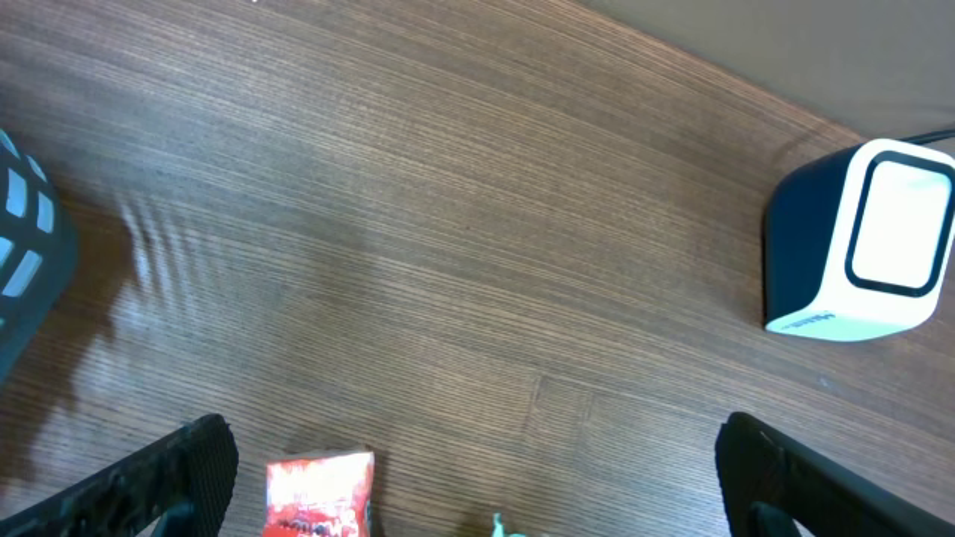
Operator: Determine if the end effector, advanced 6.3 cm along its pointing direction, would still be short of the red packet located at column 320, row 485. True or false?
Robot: True
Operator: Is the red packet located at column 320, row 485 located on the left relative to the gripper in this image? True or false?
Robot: True
